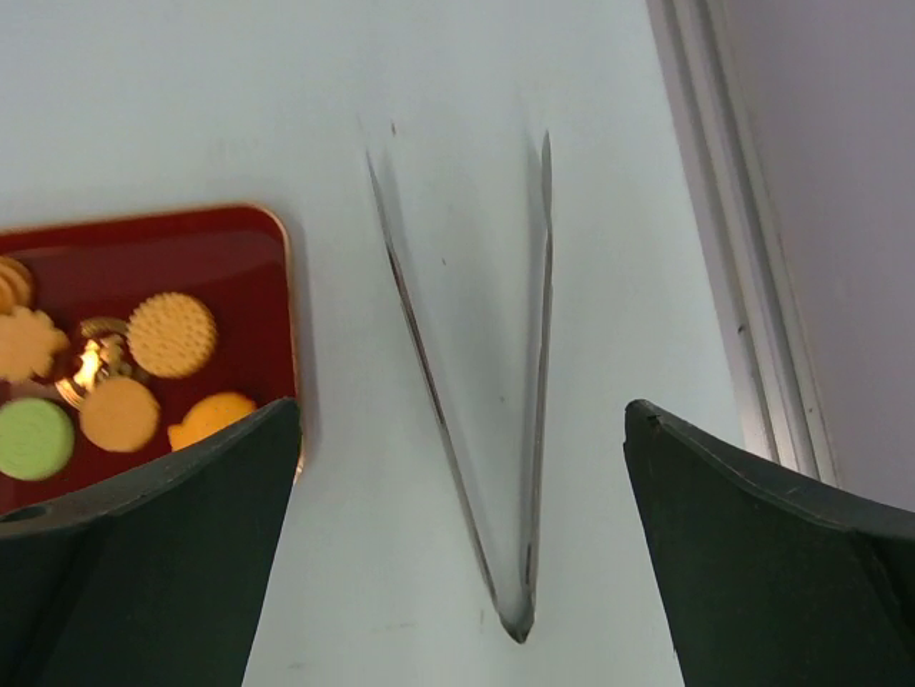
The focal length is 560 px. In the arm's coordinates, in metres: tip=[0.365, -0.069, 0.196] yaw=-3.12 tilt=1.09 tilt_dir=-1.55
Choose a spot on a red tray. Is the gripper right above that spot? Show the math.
Red tray: pixel (223, 256)
Going straight down, the gripper lands at: (463, 438)
Offset right in the picture ≈ -0.141 m
Offset up in the picture ≈ 0.106 m
Picture right, in the arm's axes = (cos(yaw), sin(yaw)) = (cos(-3.12), sin(-3.12)) = (-1.000, -0.022)
Picture up, in the arm's axes = (-sin(yaw), cos(yaw)) = (0.022, -1.000)
Move = offset right · picture right + offset up · picture up = -0.141 · (-1.000, -0.022) + 0.106 · (0.022, -1.000) = (0.143, -0.103) m
Goal = tip + move = (0.365, -0.069) + (0.143, -0.103) = (0.508, -0.172) m
Length of the move = √(0.143² + (-0.103)²) = 0.176 m
Lined up (within 0.02 m)? 0.176 ≥ 0.02, so no
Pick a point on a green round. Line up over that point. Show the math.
Green round: pixel (36, 430)
Going straight down, the gripper lands at: (463, 438)
Offset right in the picture ≈ -0.236 m
Offset up in the picture ≈ 0.005 m
Picture right, in the arm's axes = (cos(yaw), sin(yaw)) = (cos(-3.12), sin(-3.12)) = (-1.000, -0.022)
Picture up, in the arm's axes = (-sin(yaw), cos(yaw)) = (0.022, -1.000)
Move = offset right · picture right + offset up · picture up = -0.236 · (-1.000, -0.022) + 0.005 · (0.022, -1.000) = (0.236, 0.000) m
Goal = tip + move = (0.365, -0.069) + (0.236, 0.000) = (0.601, -0.069) m
Length of the move = √(0.236² + 0.000²) = 0.236 m
Lined up before the move (within 0.02 m)? 0.236 ≥ 0.02, so no
